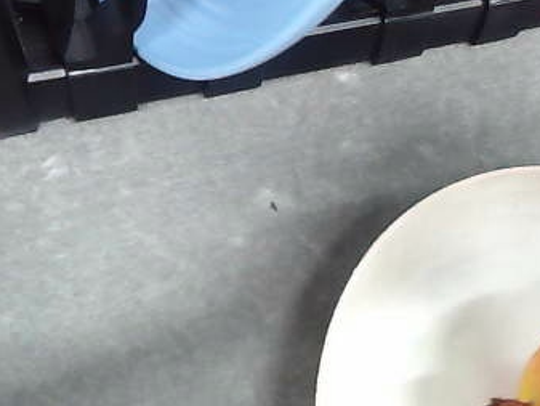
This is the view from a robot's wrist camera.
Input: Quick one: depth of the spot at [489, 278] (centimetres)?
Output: 28.3 cm
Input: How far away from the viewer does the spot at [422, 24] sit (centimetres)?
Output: 31.1 cm
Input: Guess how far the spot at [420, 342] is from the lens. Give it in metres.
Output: 0.267 m
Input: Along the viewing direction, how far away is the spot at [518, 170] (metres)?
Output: 0.282 m
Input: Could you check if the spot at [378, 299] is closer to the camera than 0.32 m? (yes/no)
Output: yes
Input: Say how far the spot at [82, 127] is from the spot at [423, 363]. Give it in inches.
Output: 6.1 in
